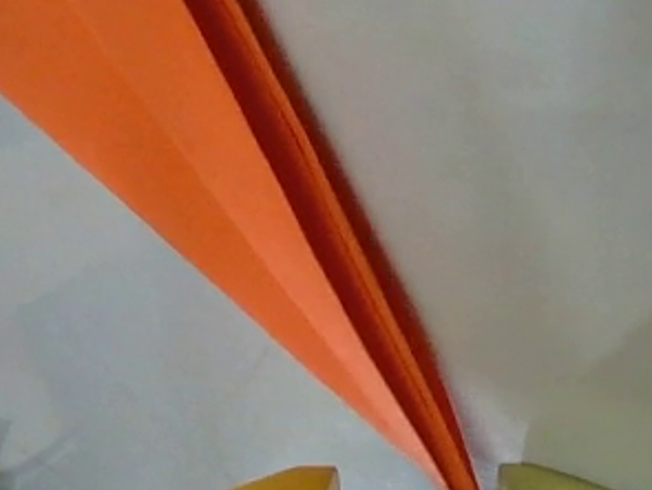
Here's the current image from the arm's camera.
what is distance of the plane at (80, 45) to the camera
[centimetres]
12 centimetres
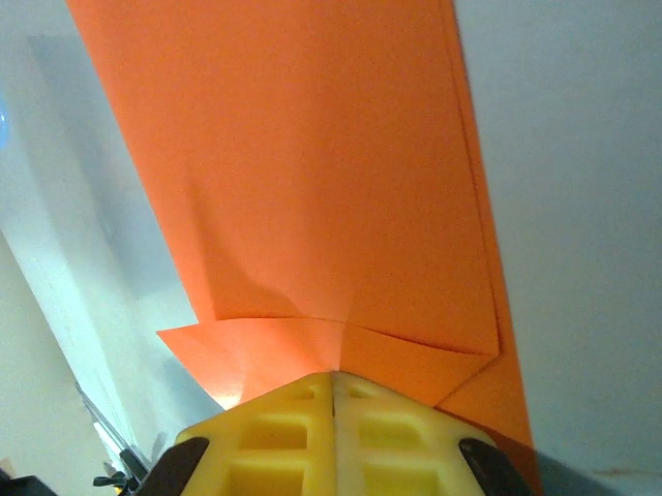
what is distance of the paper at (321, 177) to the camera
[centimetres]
7 centimetres
